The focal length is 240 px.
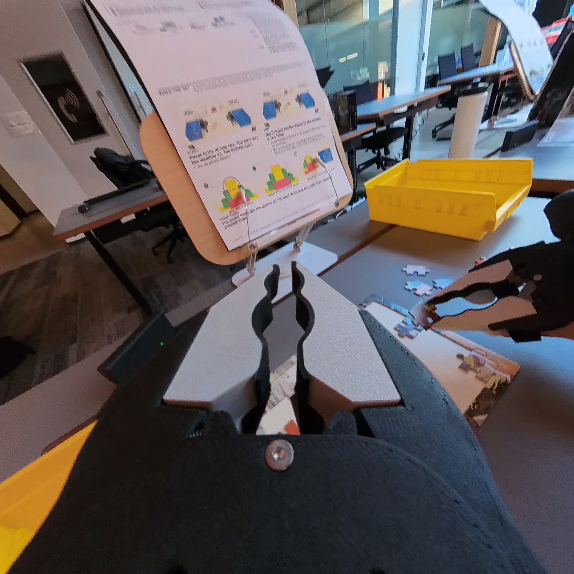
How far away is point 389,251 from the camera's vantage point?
545 mm

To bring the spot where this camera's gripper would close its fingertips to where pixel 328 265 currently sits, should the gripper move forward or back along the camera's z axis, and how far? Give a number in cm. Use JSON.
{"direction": "forward", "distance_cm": 39.4}

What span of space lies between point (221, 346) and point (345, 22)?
6.027m

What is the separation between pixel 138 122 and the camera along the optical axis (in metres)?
3.480

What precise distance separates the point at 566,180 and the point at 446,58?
4569 millimetres

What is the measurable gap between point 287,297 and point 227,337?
1.370 feet

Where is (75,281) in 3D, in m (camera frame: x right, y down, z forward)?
(-2.241, -0.062, 2.556)

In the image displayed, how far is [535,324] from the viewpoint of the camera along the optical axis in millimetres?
230

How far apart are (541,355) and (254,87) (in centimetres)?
55.2

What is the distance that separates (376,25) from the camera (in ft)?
14.098

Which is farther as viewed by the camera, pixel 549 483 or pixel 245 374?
pixel 549 483

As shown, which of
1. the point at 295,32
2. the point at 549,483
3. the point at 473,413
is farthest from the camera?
the point at 295,32

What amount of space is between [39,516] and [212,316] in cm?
34.0

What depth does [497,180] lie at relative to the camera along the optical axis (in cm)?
57.6

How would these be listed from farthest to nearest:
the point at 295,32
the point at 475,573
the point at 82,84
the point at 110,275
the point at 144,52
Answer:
1. the point at 82,84
2. the point at 110,275
3. the point at 295,32
4. the point at 144,52
5. the point at 475,573

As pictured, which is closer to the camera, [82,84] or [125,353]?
[125,353]

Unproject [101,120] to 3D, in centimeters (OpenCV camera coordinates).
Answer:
(-249.2, -224.3, 323.5)

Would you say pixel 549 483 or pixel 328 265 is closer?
pixel 549 483

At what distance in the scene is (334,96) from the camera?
2.133 meters

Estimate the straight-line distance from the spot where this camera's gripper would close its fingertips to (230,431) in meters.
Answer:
0.108

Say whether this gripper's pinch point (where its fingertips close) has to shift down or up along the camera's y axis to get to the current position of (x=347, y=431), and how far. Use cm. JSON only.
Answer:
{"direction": "down", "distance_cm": 4.8}

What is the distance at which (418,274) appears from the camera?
1.524 feet

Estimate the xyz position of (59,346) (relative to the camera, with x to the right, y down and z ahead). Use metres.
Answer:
(-1.627, 0.425, 1.725)

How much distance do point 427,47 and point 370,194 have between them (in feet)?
22.222

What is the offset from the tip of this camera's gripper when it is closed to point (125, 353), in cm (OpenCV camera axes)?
(-25.8, 12.2, 23.4)

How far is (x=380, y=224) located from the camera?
25.52 inches

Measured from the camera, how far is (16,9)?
2.562m
